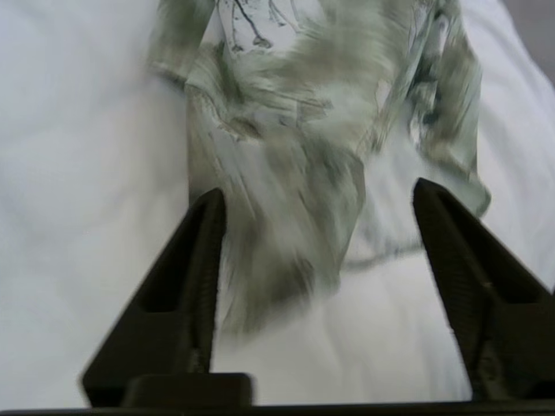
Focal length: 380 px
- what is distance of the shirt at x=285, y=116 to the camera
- roughly 20.3 cm
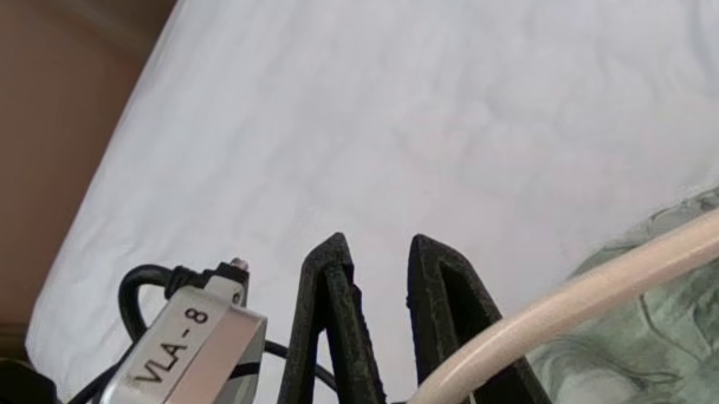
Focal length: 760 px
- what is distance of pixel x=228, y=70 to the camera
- roughly 87.0 cm
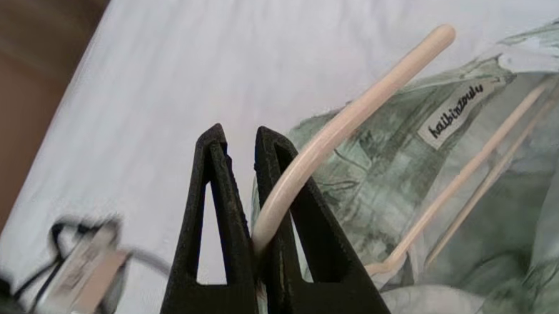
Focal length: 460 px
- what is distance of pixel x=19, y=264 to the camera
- roughly 79.9 cm
